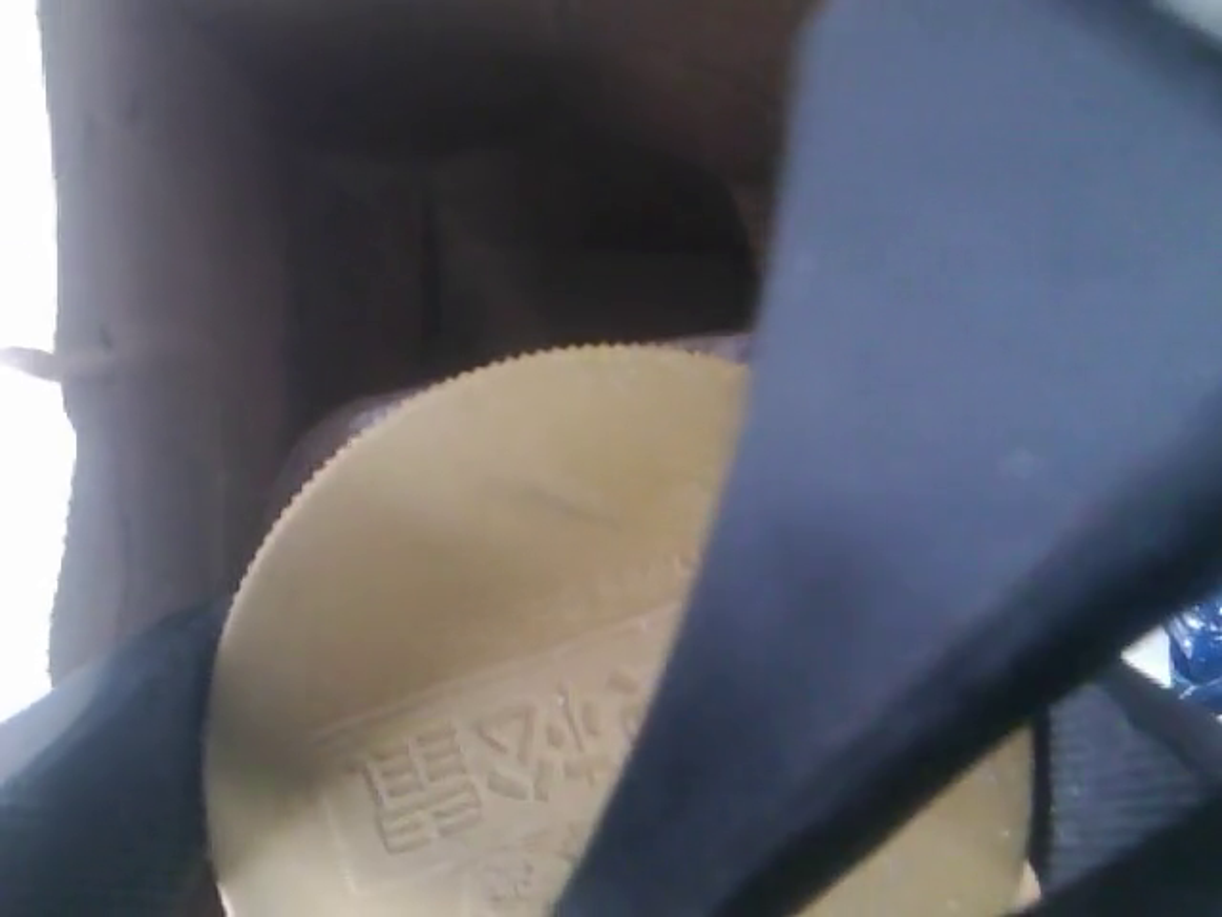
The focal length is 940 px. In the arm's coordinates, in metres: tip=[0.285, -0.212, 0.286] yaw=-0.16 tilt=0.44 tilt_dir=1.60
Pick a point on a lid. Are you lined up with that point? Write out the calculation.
Lid: at (478, 575)
Spot straight below the gripper: (621, 666)
Offset right in the image: about -0.012 m
Offset up in the image: about 0.014 m
Image right, in the arm's axes = (cos(yaw), sin(yaw)) = (cos(-0.16), sin(-0.16)) = (0.987, -0.159)
Image up, in the arm's axes = (-sin(yaw), cos(yaw)) = (0.159, 0.987)
Move = offset right * image right + offset up * image up = -0.012 * (0.987, -0.159) + 0.014 * (0.159, 0.987) = (-0.010, 0.016) m
Target = tip + move = (0.285, -0.212) + (-0.010, 0.016) = (0.275, -0.196) m
Distance to move = sqrt((-0.010)^2 + 0.016^2) = 0.019 m
Lined up (within 0.02 m)? 0.019 < 0.02, so yes
